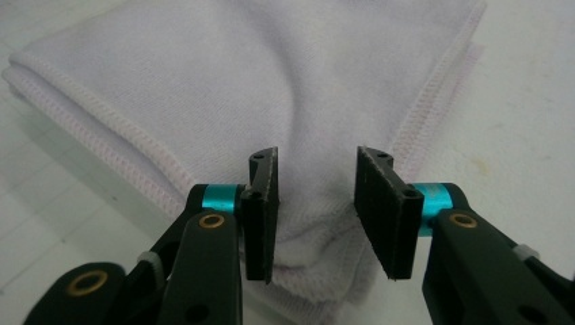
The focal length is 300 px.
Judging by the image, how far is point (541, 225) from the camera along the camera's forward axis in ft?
0.420

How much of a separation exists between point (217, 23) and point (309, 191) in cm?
11.1

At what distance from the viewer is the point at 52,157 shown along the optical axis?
0.141 meters

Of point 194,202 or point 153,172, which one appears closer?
point 194,202

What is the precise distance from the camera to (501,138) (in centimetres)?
15.5

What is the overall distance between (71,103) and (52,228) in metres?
0.054

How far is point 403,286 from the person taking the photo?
11.2 cm

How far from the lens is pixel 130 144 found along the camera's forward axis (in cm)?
10.0

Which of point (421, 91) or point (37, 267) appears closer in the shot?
point (37, 267)

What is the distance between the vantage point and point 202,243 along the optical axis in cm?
6.1

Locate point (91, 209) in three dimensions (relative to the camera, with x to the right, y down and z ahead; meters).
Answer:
(-0.084, 0.020, 0.126)

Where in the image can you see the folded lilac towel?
(271, 87)

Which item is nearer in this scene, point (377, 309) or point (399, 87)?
point (377, 309)

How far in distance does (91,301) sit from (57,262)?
3.46 inches

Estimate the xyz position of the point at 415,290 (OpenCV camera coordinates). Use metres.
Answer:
(0.049, 0.049, 0.112)

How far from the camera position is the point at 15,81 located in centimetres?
11.5

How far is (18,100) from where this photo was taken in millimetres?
161

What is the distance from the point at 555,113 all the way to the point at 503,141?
0.145 ft
